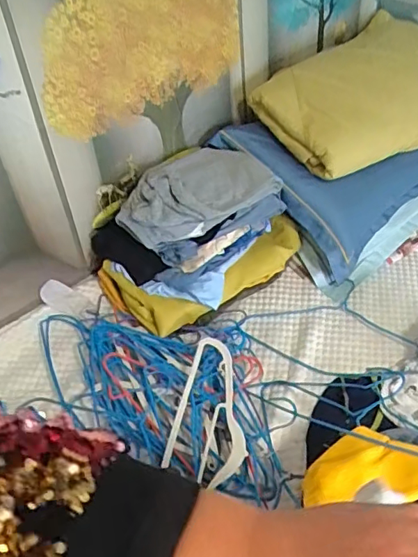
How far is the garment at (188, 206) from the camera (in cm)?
113.6
